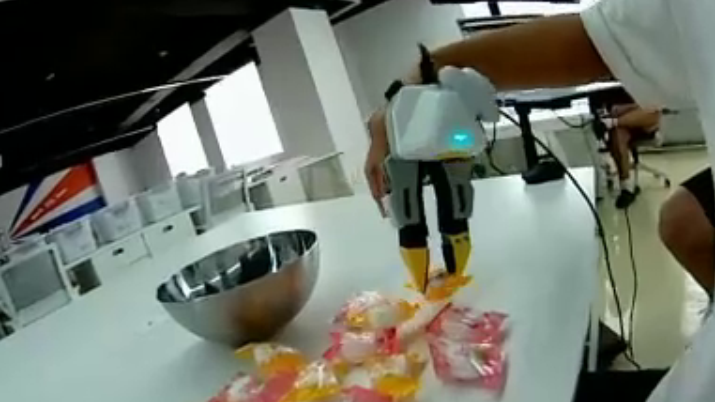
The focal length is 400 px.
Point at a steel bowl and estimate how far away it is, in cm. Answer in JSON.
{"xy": [246, 290], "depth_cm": 36.4}
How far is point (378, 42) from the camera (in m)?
4.685
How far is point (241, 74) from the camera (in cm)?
504.7
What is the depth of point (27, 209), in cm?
544.0
